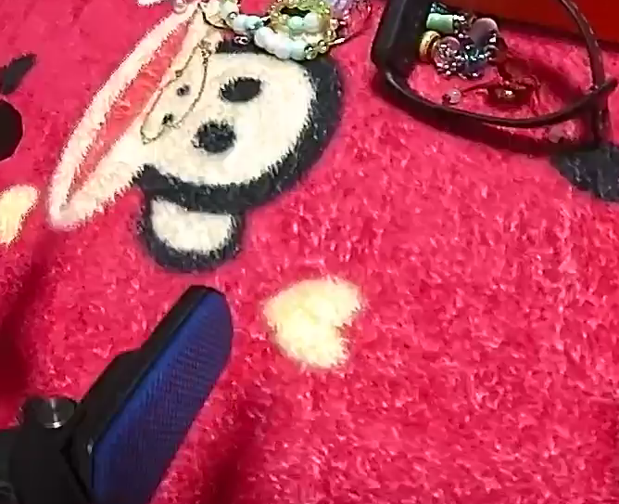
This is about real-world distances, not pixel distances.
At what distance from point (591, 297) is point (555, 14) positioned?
5.13 inches

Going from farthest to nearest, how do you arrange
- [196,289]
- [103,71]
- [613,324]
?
1. [103,71]
2. [613,324]
3. [196,289]

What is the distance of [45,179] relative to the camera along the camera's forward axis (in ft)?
0.82

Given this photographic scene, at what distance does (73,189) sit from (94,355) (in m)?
0.08

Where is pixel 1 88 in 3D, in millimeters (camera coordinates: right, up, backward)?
(-195, 83, -302)

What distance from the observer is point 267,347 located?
182mm

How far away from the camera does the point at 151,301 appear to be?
0.661ft

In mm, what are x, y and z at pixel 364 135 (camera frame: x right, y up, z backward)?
(21, 44, -214)

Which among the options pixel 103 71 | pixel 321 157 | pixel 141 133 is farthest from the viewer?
pixel 103 71

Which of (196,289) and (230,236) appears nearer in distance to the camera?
(196,289)

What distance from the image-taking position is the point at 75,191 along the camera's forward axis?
0.24 metres

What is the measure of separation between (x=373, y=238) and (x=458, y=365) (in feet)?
0.17

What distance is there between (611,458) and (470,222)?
0.294 feet

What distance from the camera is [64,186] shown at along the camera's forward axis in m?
0.24

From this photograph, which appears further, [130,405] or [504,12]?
[504,12]

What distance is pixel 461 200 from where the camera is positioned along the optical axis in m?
0.19

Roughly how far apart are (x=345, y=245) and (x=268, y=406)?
0.197 feet

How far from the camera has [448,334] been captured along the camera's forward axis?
0.17 metres

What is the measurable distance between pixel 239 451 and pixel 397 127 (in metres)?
0.13

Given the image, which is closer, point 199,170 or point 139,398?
point 139,398

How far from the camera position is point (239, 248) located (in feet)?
0.67

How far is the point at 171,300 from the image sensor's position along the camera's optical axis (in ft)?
0.65

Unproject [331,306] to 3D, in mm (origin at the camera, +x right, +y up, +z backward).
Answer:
(7, -17, -183)
